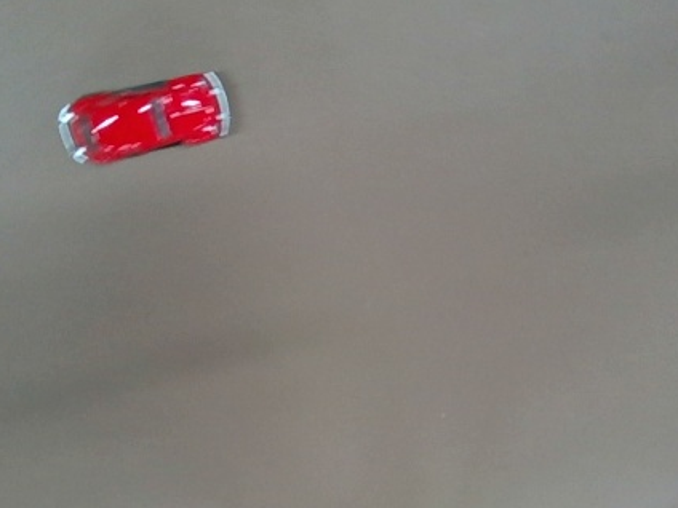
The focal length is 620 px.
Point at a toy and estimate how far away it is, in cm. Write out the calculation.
Pixel: (109, 127)
Opposite edges: (60, 136), (228, 102)
Span in the image = √((228 − 60)² + (136 − 102)²) = 171 px
Actual span ≈ 12.7 cm
Distance = focal length × actual span ÷ span in the image = 620 × 12.7 ÷ 171 = 46.0 cm
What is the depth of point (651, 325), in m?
0.537
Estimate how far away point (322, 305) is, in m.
0.518
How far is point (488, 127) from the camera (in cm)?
46.0
